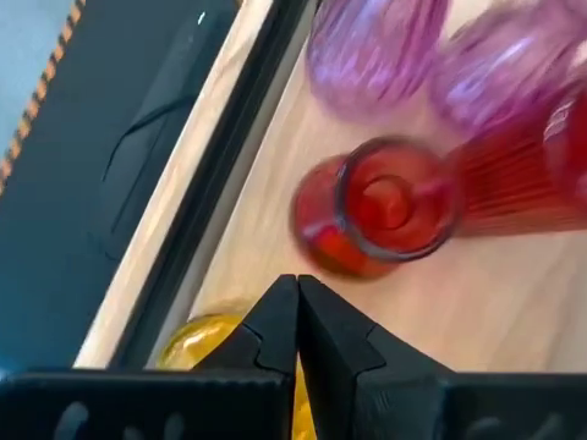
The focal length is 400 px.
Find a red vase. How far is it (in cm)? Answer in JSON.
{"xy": [377, 202], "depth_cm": 13.6}
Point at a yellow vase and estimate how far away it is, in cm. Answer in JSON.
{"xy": [203, 334], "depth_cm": 15.0}
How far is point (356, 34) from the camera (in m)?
0.178
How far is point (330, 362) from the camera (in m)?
0.072
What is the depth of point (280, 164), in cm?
23.7
